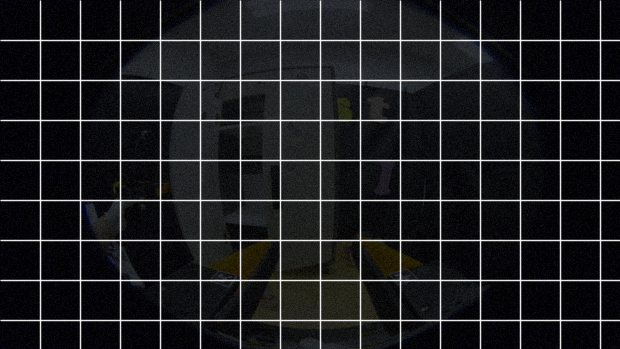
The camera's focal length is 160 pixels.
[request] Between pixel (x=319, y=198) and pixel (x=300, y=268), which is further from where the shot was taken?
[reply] Pixel (x=300, y=268)
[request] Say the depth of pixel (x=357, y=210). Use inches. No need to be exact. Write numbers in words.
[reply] Forty-three inches
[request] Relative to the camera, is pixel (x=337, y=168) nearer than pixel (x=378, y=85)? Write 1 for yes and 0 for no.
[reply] 1
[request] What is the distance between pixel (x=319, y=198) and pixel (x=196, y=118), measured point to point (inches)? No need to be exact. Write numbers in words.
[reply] Twenty-two inches
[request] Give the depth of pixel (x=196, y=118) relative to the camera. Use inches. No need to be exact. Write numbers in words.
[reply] Fifteen inches
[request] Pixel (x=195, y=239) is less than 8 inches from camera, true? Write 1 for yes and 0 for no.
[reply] 0
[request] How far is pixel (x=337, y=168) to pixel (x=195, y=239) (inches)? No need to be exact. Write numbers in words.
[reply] Twenty-three inches
